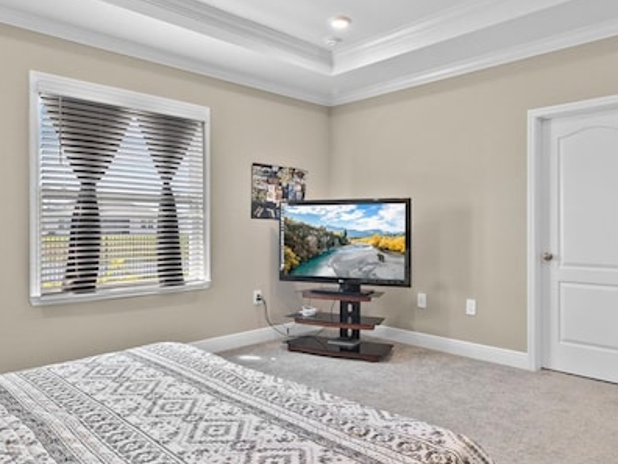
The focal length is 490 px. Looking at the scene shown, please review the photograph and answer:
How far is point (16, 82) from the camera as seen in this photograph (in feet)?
10.7

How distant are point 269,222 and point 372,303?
1.31 meters

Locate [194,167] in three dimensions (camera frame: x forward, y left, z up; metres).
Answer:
(4.13, 0.94, 0.53)

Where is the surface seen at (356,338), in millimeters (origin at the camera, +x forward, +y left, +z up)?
(4298, -420, -930)

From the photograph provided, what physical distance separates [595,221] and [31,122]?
3.92 m

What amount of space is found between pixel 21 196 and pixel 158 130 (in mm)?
1097

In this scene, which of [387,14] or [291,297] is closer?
[387,14]

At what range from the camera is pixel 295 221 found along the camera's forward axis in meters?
4.36

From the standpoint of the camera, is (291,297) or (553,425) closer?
(553,425)

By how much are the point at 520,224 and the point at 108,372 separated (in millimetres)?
3169

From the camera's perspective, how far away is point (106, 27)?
346cm

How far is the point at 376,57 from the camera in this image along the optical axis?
410cm

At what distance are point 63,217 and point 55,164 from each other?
14.1 inches

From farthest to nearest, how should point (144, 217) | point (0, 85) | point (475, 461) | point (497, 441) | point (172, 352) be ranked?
point (144, 217)
point (0, 85)
point (497, 441)
point (172, 352)
point (475, 461)

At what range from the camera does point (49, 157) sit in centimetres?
338

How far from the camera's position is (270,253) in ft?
15.2

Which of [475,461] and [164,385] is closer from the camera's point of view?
[475,461]

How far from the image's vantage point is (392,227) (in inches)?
158

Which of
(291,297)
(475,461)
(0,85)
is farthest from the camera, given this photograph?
(291,297)

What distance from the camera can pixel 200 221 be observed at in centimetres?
416

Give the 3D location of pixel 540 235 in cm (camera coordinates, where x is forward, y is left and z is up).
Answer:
(376, -179, -3)

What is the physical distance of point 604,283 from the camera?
3.44m

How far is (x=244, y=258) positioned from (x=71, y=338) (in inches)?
60.1
